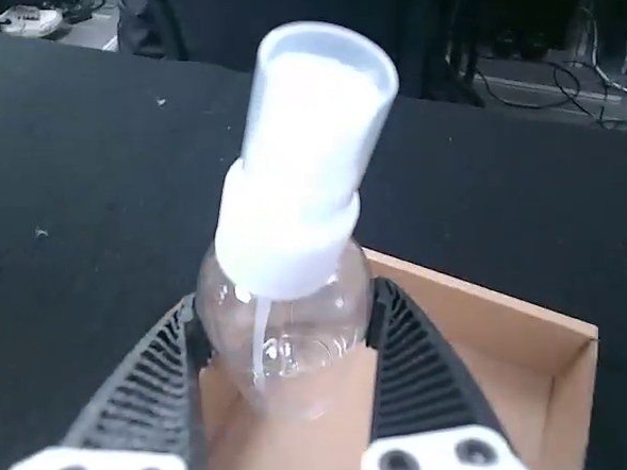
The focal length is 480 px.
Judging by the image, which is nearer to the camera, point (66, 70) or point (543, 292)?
point (543, 292)

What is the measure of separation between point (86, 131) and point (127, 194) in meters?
0.10

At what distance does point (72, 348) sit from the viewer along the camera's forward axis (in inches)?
11.70

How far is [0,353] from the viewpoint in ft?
0.99

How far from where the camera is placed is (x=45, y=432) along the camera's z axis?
0.881 ft

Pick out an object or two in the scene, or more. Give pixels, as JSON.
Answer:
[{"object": "bottle", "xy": [297, 347]}]

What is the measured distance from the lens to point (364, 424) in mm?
248

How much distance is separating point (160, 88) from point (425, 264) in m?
0.29

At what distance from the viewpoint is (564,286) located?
28.0 cm

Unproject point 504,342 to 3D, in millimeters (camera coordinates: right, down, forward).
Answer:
(95, 54, 243)

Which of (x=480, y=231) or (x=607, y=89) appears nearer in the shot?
(x=480, y=231)

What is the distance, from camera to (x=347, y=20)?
0.66 metres

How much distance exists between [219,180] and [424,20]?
452mm

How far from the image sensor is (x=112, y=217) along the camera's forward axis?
1.166 ft

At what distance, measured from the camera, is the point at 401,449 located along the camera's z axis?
0.255ft

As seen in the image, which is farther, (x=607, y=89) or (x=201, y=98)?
(x=607, y=89)

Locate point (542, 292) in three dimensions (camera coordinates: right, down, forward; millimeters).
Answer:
(131, 33, 279)

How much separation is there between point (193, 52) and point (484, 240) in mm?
625
